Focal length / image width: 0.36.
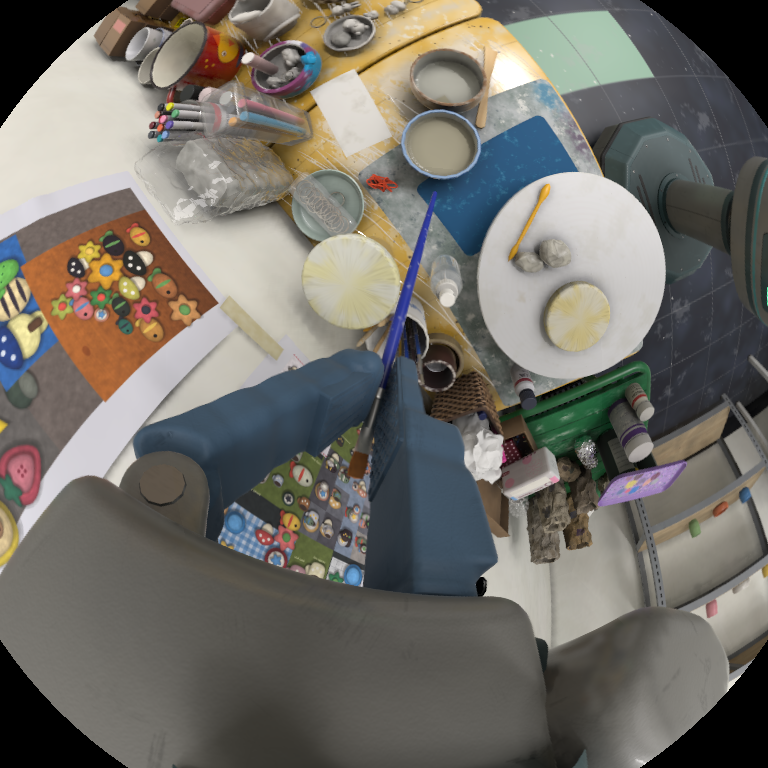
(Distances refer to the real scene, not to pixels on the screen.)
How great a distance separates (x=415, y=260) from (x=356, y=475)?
0.123 m

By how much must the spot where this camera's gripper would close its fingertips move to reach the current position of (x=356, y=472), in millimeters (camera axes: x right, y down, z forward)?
(-13, 42, -21)

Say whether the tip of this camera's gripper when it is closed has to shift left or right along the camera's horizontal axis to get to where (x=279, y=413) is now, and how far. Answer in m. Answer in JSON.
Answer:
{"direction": "left", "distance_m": 0.030}

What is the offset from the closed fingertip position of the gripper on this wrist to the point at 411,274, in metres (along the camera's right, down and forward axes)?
(0.015, -0.061, 0.005)

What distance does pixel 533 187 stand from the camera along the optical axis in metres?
0.209

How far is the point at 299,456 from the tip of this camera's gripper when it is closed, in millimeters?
128

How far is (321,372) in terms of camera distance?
97mm

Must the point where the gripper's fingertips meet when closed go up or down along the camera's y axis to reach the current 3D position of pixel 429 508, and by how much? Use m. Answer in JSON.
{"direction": "down", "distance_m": 0.028}

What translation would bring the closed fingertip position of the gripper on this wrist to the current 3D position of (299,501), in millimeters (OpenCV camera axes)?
(-70, 98, 63)

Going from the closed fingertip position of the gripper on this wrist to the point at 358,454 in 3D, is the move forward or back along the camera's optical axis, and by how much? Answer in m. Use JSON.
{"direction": "back", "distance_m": 0.019}

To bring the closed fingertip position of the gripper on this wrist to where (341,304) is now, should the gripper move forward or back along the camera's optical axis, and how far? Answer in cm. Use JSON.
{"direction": "forward", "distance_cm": 12.9}

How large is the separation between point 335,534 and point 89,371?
0.758ft

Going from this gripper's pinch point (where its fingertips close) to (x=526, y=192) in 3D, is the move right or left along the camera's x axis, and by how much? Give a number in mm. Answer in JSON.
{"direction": "right", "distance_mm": 148}

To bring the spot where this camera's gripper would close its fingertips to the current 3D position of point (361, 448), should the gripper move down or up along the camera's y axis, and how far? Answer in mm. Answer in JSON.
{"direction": "down", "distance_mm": 31}

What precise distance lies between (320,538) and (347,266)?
0.808 feet

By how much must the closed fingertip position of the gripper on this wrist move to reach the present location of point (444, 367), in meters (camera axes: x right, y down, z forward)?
(0.096, -0.025, 0.294)

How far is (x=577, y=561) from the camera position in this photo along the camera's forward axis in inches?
45.40

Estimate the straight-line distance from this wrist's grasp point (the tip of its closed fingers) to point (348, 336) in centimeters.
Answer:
23.3

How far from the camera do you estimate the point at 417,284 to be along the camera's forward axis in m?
0.376

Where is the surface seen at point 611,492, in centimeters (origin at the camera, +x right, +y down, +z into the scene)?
(47.4, 22.6, 41.1)
